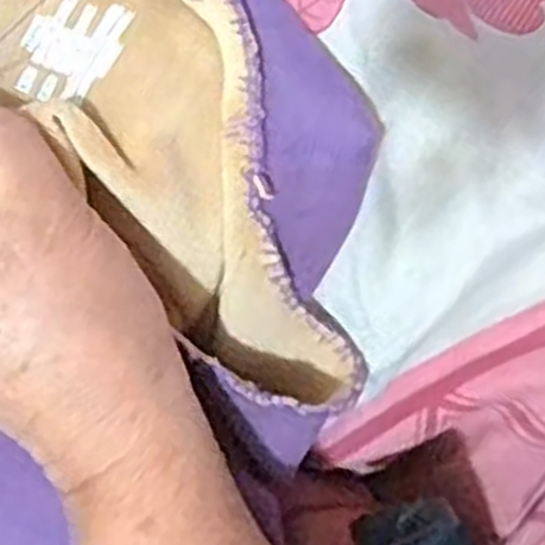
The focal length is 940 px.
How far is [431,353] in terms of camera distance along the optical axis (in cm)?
32.4

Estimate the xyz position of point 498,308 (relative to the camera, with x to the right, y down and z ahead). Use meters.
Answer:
(0.071, 0.010, 0.315)

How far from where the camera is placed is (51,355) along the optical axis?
222 millimetres

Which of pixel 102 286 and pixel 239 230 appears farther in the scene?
pixel 239 230

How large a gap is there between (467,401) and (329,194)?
3.44 inches

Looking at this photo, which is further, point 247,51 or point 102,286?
point 247,51

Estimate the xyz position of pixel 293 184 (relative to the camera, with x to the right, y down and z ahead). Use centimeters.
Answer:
(0.6, -2.5, 26.6)

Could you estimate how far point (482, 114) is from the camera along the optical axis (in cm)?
29.5

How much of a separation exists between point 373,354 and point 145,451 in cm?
9.9

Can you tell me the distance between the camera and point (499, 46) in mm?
318

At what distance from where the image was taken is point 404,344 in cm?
30.5

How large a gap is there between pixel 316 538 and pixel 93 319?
0.148m

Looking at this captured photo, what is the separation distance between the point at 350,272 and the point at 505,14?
109mm

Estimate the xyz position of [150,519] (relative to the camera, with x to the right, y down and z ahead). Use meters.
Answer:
(-0.029, 0.057, 0.230)

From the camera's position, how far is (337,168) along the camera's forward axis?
26.8 cm

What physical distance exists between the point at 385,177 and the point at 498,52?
0.063 metres

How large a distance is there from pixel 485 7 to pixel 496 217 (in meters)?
0.083

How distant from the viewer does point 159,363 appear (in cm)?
23.8

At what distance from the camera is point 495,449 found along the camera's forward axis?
1.055 feet

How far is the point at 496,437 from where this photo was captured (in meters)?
0.321
